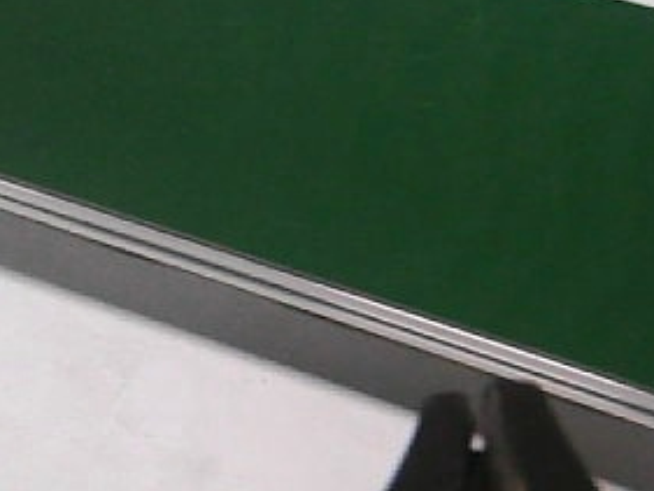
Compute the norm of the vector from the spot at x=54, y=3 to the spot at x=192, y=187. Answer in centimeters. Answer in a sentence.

That's roughly 11.5 centimetres.

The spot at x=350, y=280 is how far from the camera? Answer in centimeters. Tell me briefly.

Around 35.8 centimetres.

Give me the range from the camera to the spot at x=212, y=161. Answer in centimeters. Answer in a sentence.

I'd say 39.4 centimetres.

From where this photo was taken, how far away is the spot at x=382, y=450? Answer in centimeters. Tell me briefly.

Approximately 40.1 centimetres.

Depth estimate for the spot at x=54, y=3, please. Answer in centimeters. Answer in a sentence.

I'd estimate 45.5 centimetres.

